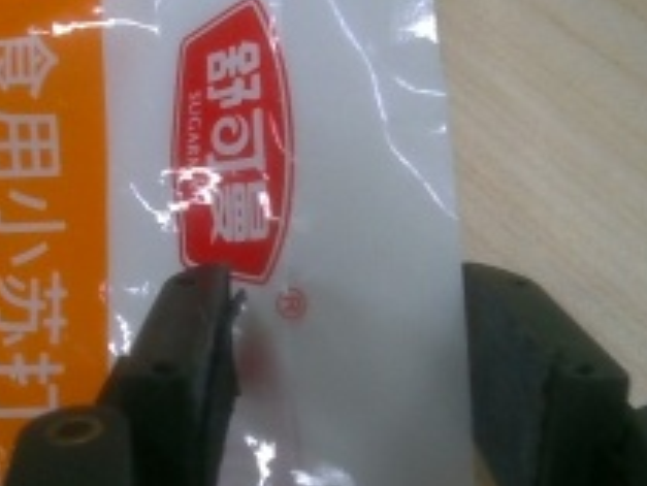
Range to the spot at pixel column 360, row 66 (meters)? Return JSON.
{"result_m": 0.114}
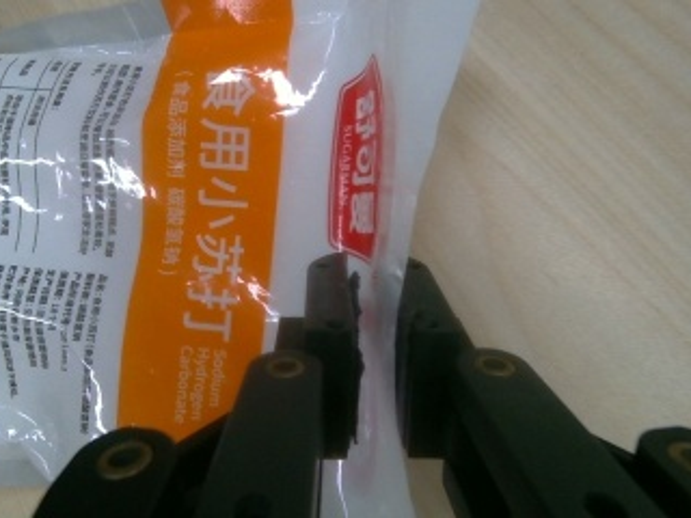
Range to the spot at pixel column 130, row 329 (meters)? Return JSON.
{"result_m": 0.119}
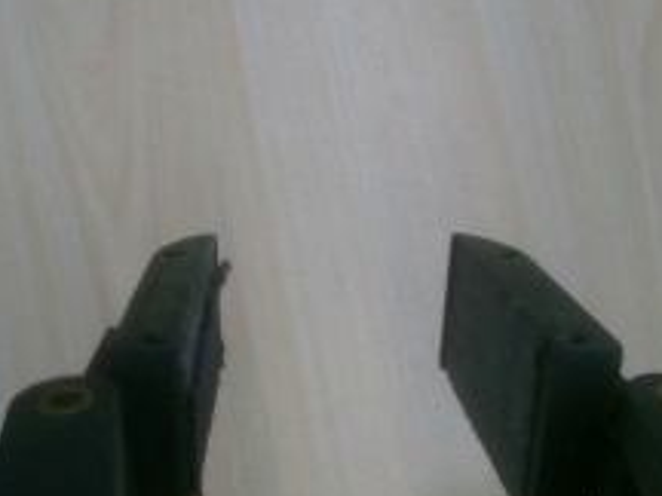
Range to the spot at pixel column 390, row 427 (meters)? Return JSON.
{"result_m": 0.205}
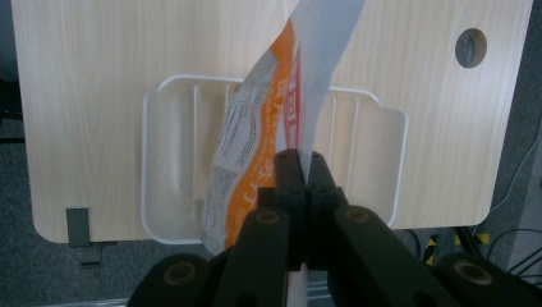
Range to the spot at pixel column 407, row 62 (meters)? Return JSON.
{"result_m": 0.339}
